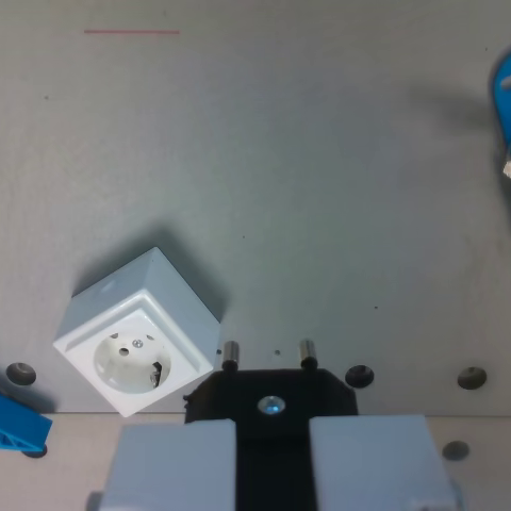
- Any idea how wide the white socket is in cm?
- I'd put it at 7.4 cm.
